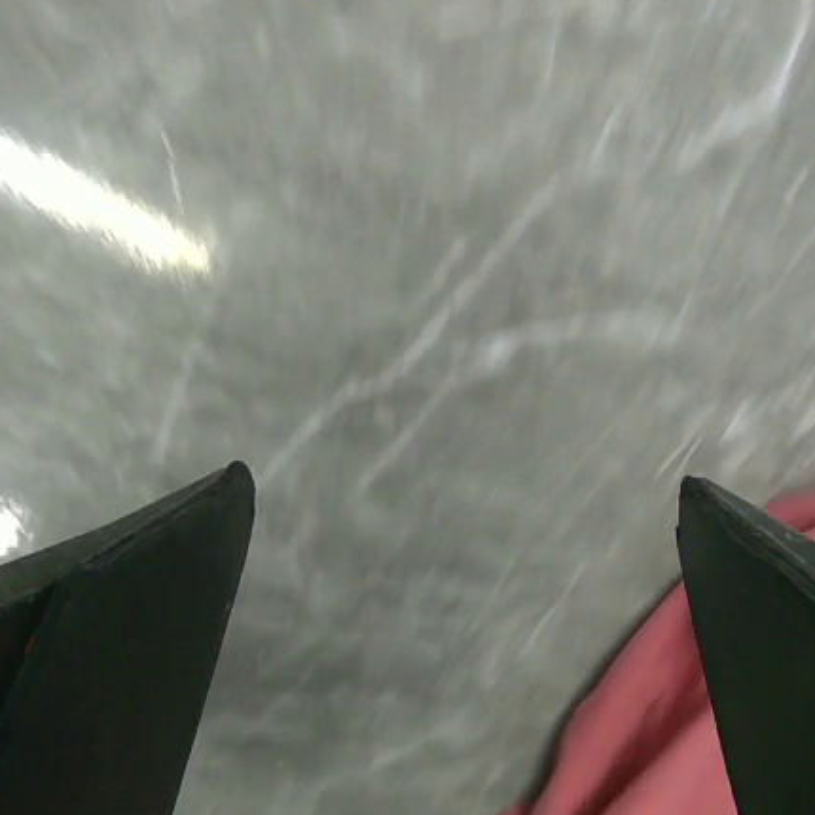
The cloth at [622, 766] is at a depth of 31.8 cm.
The side of the gripper that the cloth is on is the right.
